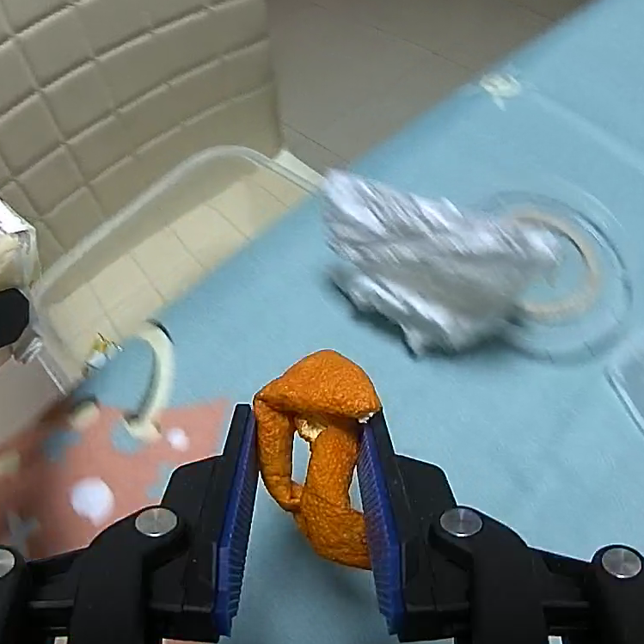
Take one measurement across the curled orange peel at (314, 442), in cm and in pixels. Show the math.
Actual span ≈ 4.4 cm
Endpoints: (308, 541), (320, 351)
Span in the image = √((320 − 308)² + (541 − 351)²) = 190 px
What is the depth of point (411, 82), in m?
1.50
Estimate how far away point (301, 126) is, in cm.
143.2
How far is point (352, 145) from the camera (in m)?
1.37
